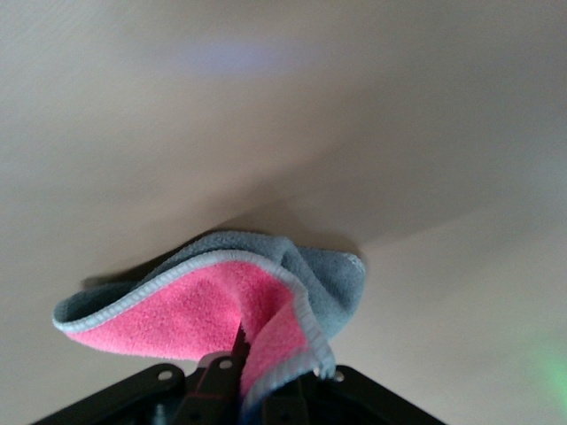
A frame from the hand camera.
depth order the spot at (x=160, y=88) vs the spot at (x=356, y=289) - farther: the spot at (x=356, y=289)
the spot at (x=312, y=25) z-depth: 12.8 cm
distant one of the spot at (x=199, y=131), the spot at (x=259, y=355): the spot at (x=199, y=131)
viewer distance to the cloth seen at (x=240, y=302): 15.0 cm
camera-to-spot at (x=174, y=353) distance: 17.1 cm
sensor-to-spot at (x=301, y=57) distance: 13.4 cm
